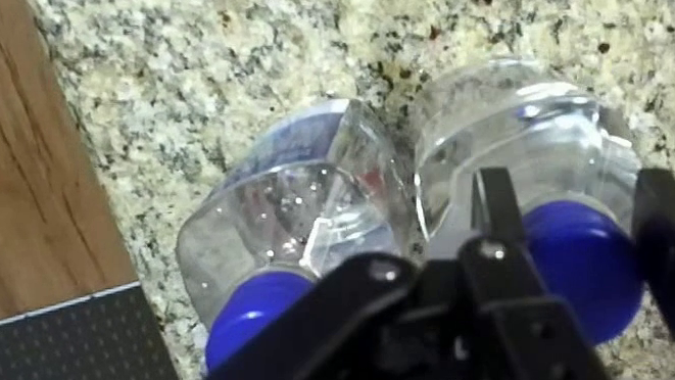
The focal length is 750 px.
[request] Please determine how far apart the surface at 142,21 and the surface at 134,54 are. Spell it out.
[reply] fifteen millimetres
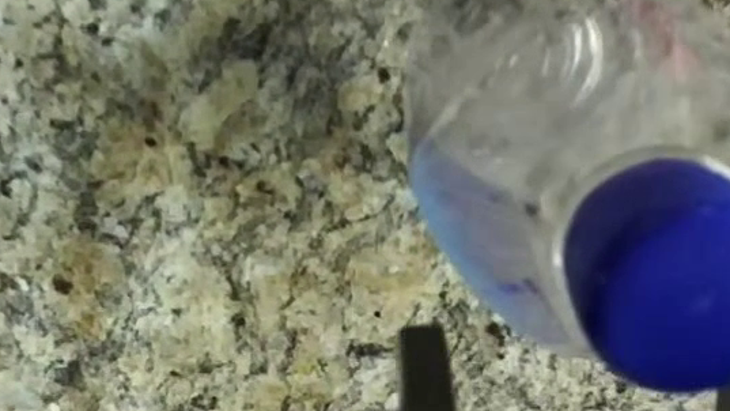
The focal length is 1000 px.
[request] Please determine how far apart the blue cap at 692,276 and the surface at 8,112 are. Spell it out.
[reply] two hundred thirty-eight millimetres
